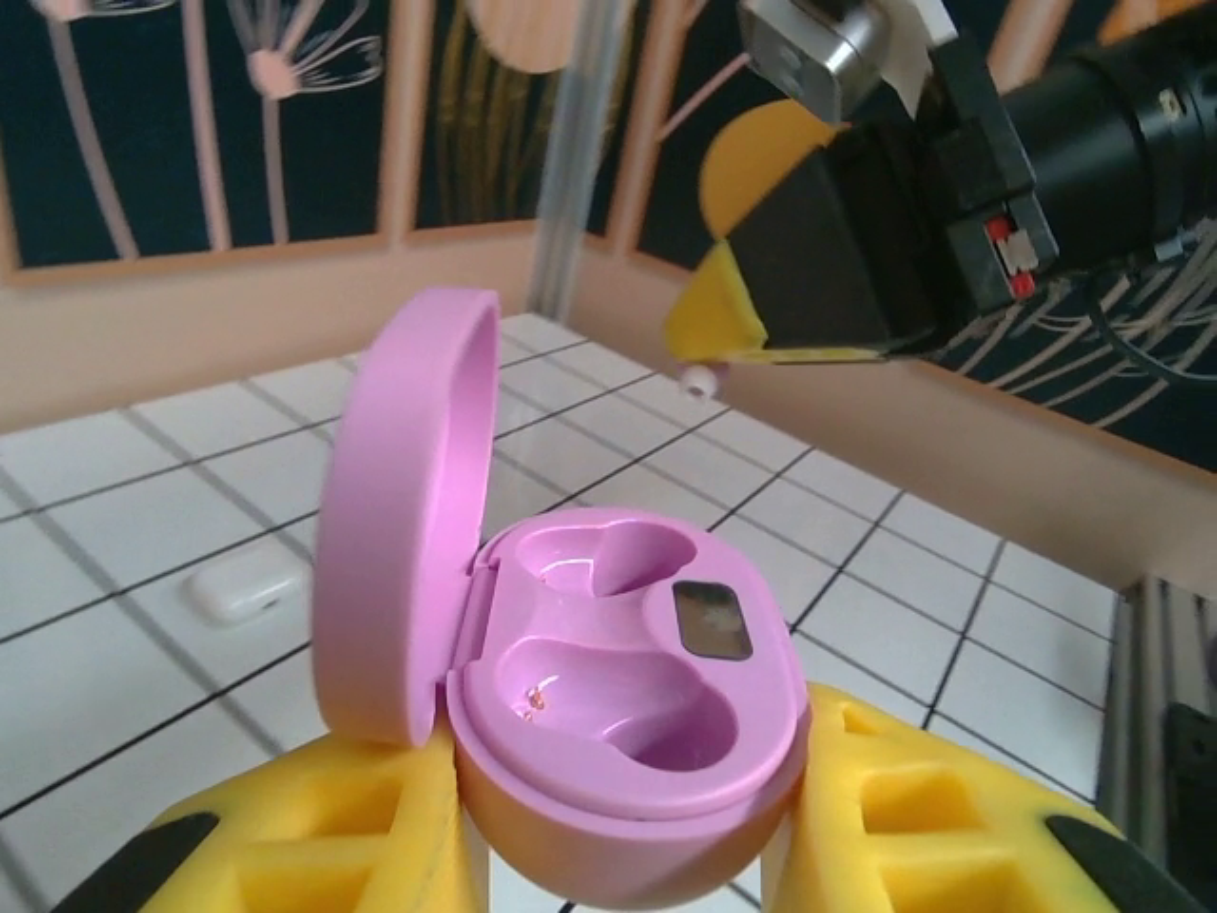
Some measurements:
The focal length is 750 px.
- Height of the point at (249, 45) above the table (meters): 0.264
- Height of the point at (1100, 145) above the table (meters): 0.331
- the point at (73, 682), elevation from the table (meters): 0.000
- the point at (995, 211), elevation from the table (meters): 0.311
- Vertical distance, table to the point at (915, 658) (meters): 0.000
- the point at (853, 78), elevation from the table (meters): 0.332
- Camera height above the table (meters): 0.328
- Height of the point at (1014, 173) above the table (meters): 0.320
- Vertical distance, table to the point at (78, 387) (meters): 0.019
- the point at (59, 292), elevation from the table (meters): 0.093
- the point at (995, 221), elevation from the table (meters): 0.309
